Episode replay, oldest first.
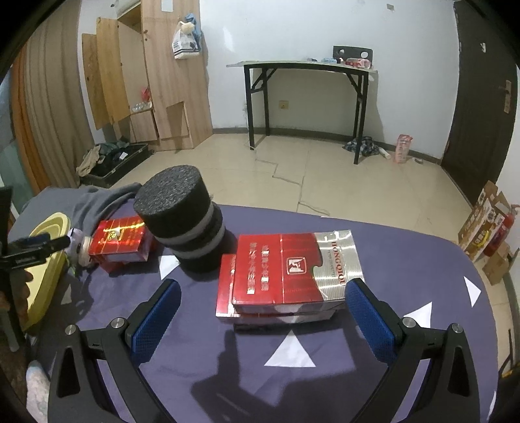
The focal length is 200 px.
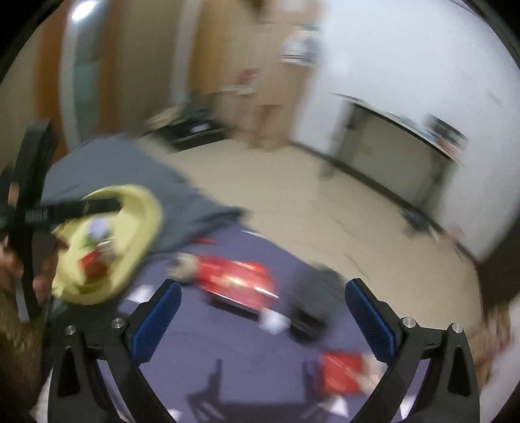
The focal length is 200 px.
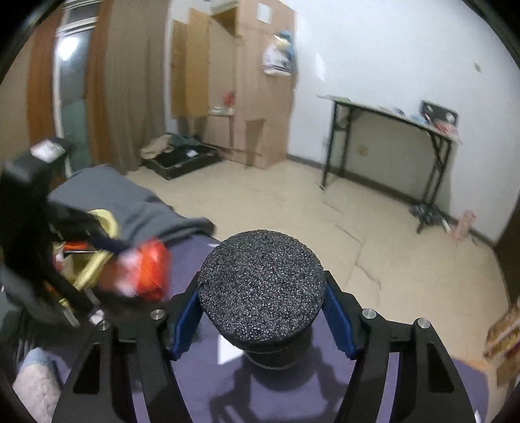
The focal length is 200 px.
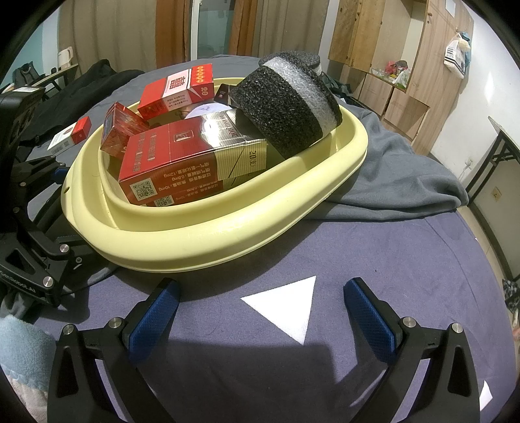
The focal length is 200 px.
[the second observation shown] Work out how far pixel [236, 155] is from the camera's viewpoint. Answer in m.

1.85 metres

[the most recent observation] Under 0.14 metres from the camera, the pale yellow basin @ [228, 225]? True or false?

true

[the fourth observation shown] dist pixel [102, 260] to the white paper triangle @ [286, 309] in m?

0.14 metres

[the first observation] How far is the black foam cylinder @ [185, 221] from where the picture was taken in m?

0.16 metres

